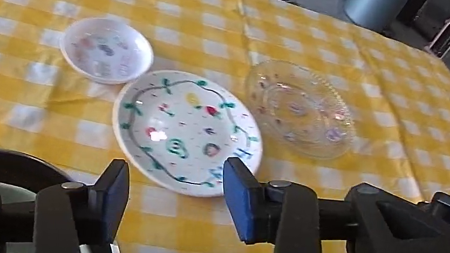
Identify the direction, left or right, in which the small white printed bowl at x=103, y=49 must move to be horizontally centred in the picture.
right

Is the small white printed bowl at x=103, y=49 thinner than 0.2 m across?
yes

